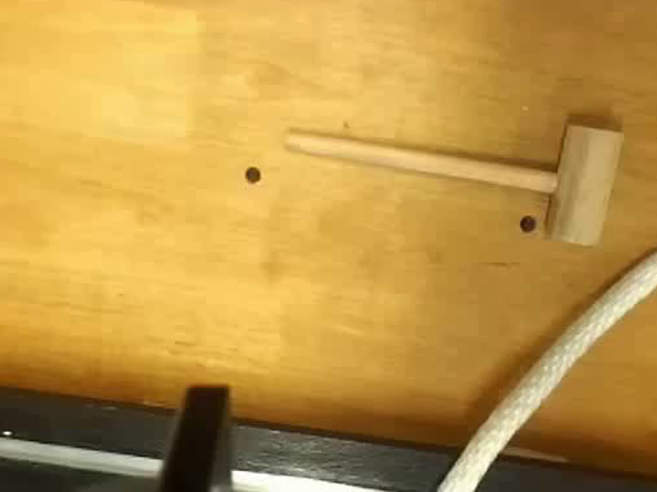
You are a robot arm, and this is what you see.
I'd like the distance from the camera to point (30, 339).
~58.9 centimetres.
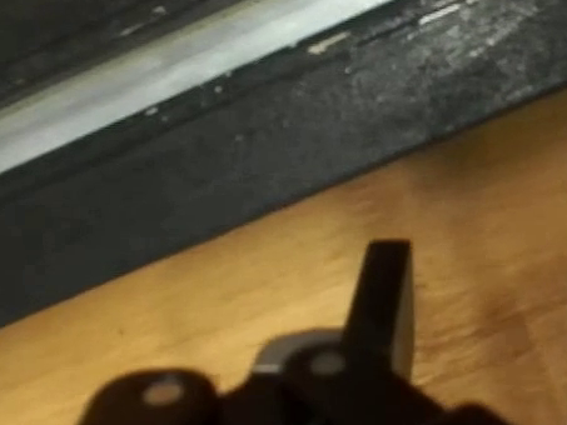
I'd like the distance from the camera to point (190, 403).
~11.1 centimetres.
